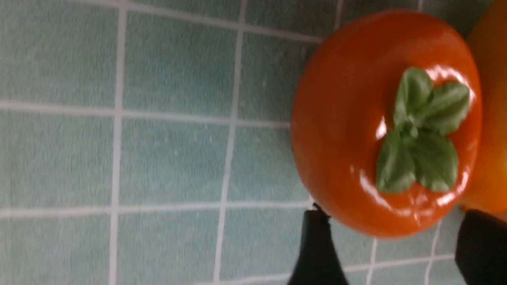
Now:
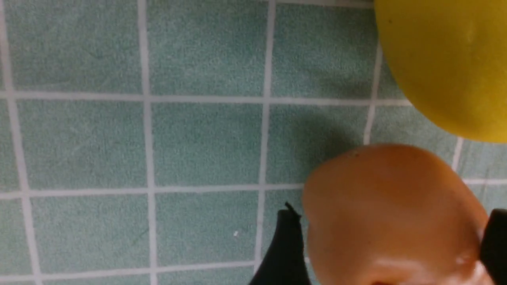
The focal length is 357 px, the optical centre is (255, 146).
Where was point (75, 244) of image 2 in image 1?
hidden
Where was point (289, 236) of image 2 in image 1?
on the gripper
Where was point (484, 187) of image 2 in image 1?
out of view
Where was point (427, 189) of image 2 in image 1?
out of view
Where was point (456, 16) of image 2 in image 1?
out of view
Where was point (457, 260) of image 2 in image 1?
out of view
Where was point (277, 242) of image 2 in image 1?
on the gripper
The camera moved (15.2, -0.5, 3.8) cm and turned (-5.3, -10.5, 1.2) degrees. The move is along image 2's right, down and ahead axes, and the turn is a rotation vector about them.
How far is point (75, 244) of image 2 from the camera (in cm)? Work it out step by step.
Match in image 1: hidden, so can't triangulate
Depth by eye ~ 15.2 cm
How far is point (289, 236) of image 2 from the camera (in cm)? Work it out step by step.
Match in image 1: it moves with the camera, so can't triangulate
Depth by eye ~ 9.4 cm
